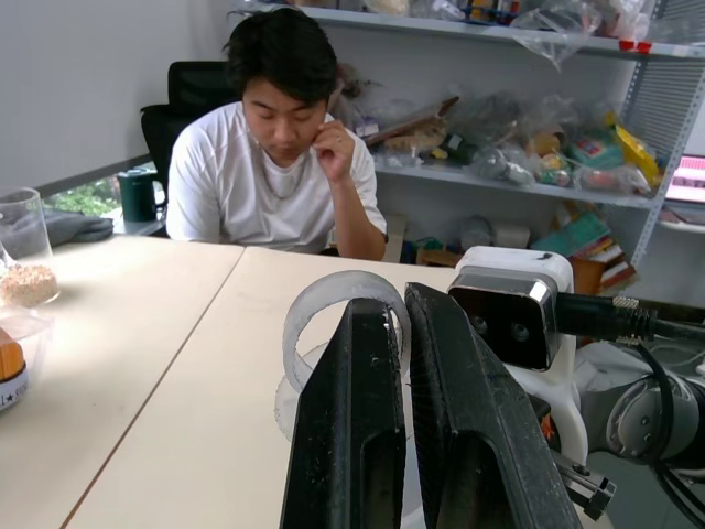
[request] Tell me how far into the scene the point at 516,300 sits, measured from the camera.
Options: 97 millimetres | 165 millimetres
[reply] 165 millimetres
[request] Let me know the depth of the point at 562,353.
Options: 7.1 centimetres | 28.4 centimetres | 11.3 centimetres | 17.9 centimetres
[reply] 17.9 centimetres
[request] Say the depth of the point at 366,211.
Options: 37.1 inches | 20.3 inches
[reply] 37.1 inches
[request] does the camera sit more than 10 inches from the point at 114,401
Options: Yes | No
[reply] Yes
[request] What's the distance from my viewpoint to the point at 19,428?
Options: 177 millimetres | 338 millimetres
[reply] 338 millimetres
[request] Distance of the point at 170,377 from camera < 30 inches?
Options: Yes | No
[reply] Yes
